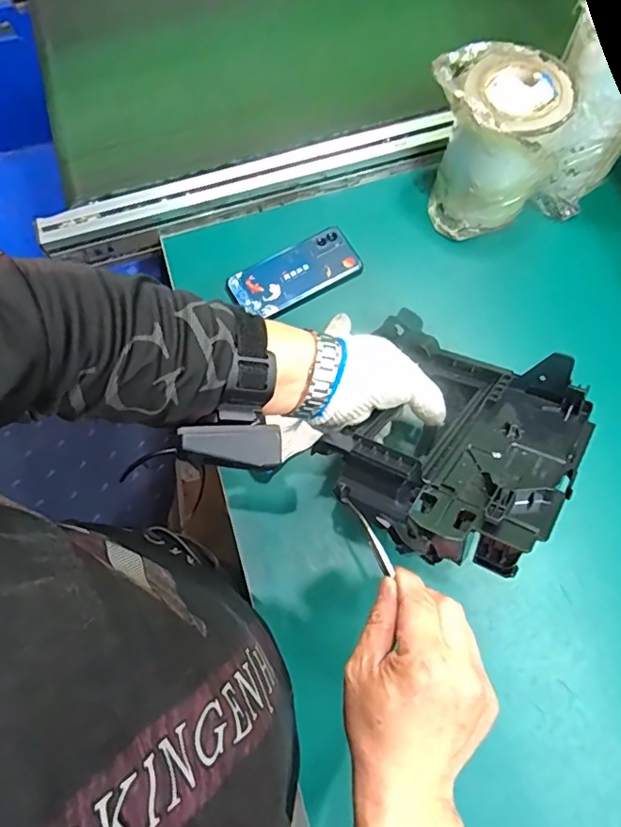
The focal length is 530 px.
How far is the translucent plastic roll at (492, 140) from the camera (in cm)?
65.1
